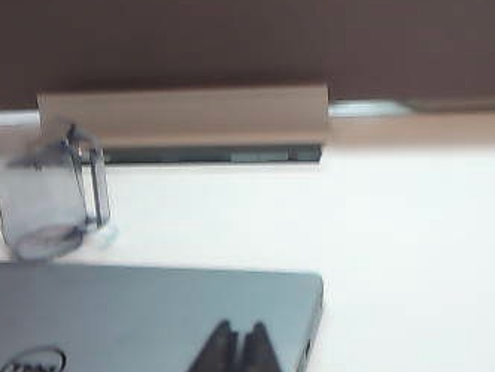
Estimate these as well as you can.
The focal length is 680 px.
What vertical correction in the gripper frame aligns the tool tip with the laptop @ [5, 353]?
down 0.292 meters
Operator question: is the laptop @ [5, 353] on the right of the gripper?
no
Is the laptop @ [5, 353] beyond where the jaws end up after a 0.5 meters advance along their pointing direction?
no
